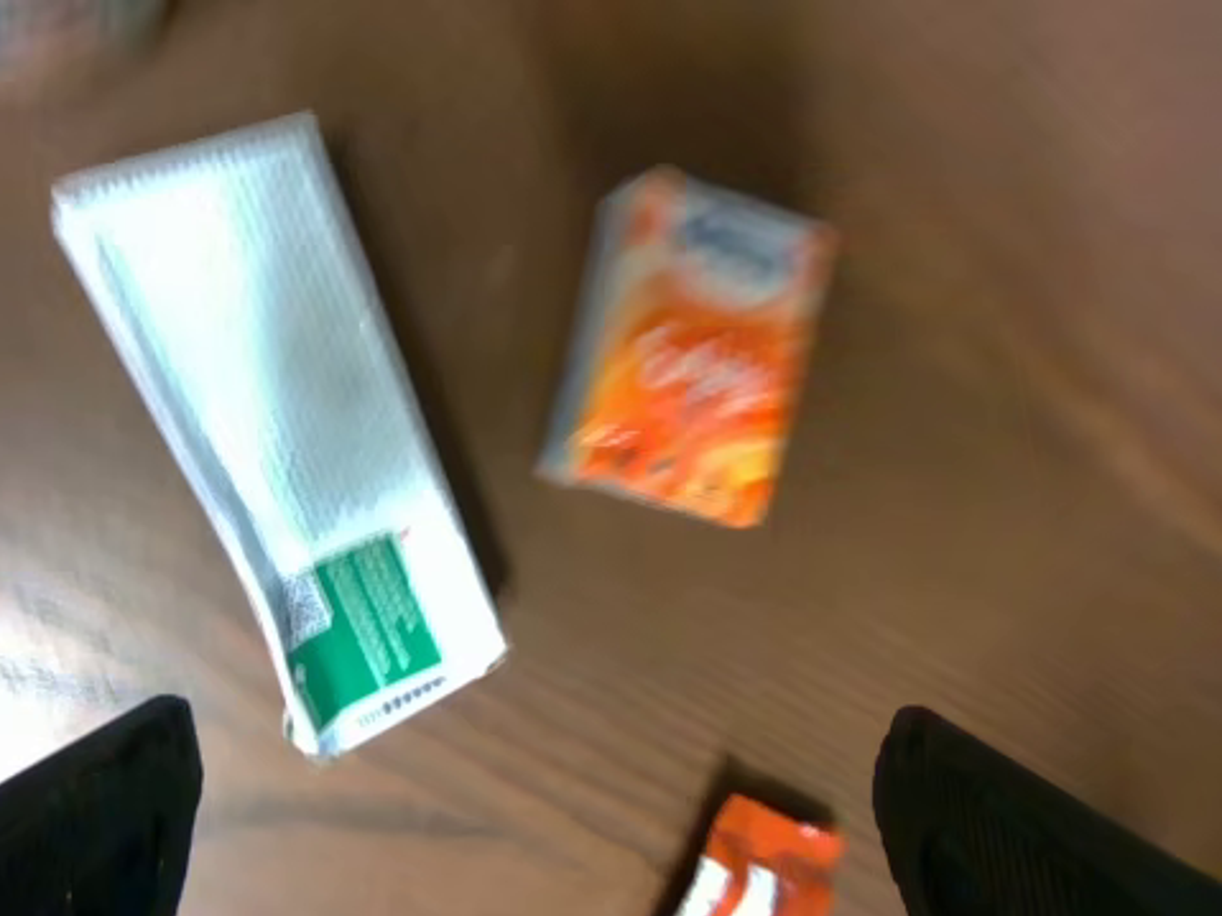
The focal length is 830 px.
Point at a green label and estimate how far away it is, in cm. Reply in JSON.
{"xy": [360, 646], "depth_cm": 17.6}
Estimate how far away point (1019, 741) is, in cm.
26.3
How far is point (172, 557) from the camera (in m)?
0.188
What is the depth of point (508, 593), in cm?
21.1
